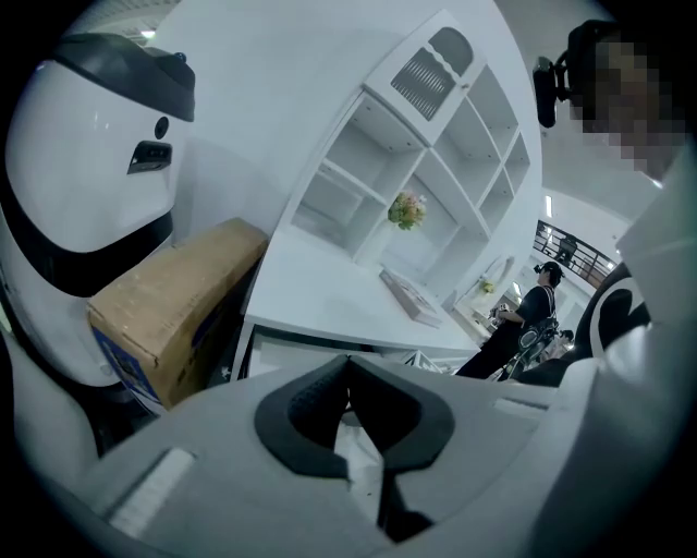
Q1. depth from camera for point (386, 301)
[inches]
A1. It's about 19.5 in away.

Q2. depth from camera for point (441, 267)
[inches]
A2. It's about 42.0 in away.

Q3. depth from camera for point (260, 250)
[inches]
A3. It's about 22.0 in away.

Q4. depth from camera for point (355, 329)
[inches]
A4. It's about 11.6 in away.

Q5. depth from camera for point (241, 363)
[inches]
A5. It's about 10.4 in away.

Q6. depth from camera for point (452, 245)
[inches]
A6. It's about 40.8 in away.

